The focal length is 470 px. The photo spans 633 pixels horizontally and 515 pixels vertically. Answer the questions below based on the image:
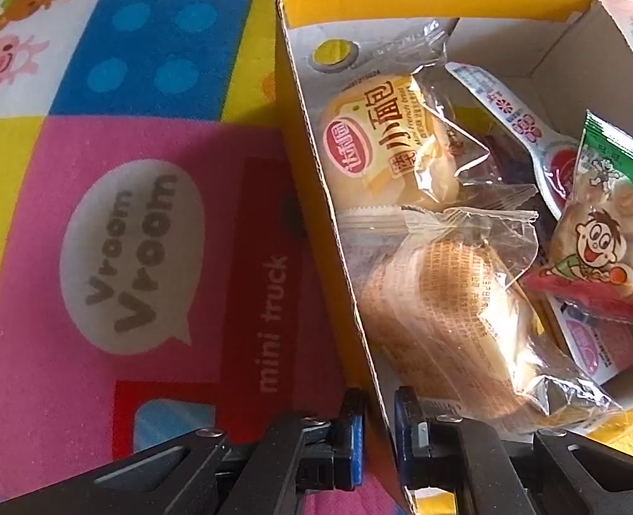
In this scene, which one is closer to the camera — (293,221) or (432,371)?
(432,371)

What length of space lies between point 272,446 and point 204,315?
120 millimetres

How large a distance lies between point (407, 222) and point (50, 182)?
175 millimetres

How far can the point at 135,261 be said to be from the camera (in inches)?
8.03

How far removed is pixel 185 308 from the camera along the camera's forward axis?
0.658 feet

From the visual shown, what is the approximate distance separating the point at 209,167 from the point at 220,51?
0.232 feet

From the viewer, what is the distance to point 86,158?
0.707 ft

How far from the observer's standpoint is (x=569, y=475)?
0.064 m

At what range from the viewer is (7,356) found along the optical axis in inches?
7.38

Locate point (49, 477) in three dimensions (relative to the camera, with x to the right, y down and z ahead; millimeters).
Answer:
(-126, 96, 175)

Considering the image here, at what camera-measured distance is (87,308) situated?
7.73 inches

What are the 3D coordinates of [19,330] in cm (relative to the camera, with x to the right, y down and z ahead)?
(-14.2, 3.1, 19.1)

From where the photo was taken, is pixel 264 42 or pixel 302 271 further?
pixel 264 42

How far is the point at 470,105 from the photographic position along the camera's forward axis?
19.8 cm

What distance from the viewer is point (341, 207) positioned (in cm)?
17.5

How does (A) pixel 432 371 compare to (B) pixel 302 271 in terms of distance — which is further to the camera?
(B) pixel 302 271

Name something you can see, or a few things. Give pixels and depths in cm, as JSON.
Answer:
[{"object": "green-topped snack bag", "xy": [621, 227], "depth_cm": 15.1}, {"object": "spoon-shaped packet", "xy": [507, 113], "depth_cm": 18.7}, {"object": "yellow cardboard box", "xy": [614, 75], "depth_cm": 18.0}]

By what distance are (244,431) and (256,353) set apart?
34 mm
